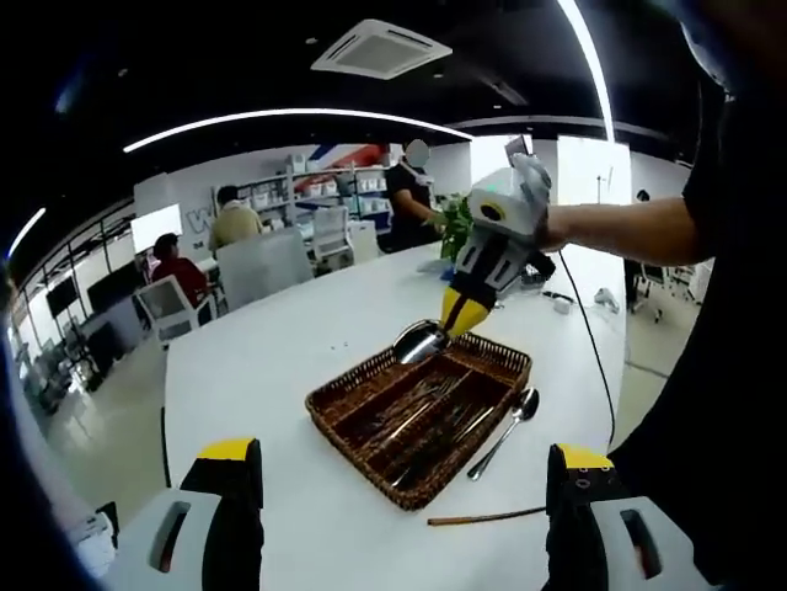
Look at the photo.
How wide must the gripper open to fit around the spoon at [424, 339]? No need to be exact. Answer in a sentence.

To fit around the spoon at [424, 339], the fingers should spread 4 centimetres.

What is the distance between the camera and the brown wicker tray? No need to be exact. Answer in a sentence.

In camera coordinates, the brown wicker tray has a depth of 37 centimetres.

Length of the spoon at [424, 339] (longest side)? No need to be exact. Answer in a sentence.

The estimated length of the spoon at [424, 339] is 6 centimetres.

